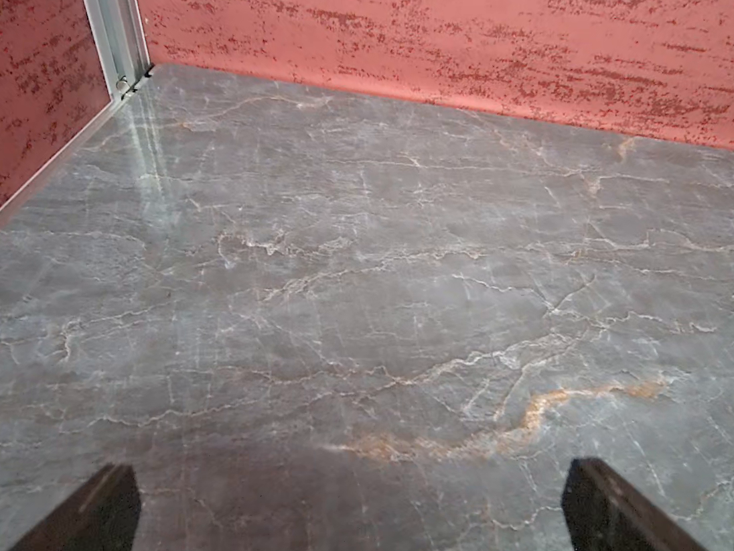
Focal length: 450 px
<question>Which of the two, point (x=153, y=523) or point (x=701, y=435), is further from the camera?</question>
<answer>Point (x=701, y=435).</answer>
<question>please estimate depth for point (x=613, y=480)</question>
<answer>About 4 in.</answer>
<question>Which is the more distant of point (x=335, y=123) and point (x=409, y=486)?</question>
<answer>Point (x=335, y=123).</answer>
